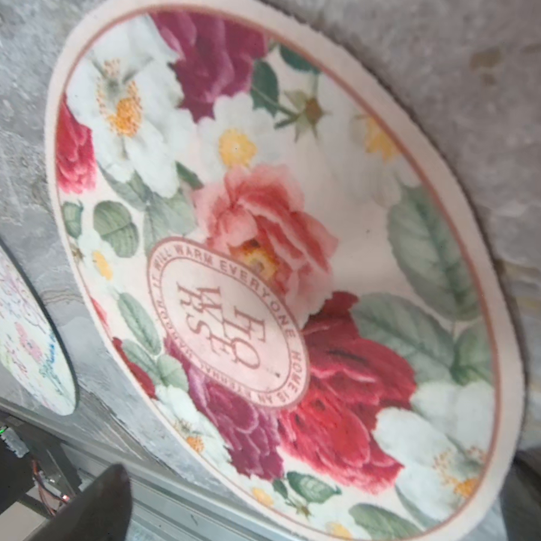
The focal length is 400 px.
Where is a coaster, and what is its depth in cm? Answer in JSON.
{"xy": [277, 251], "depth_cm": 10.7}
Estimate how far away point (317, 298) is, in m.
0.107
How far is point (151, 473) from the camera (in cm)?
24.5
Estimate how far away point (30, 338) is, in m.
0.258
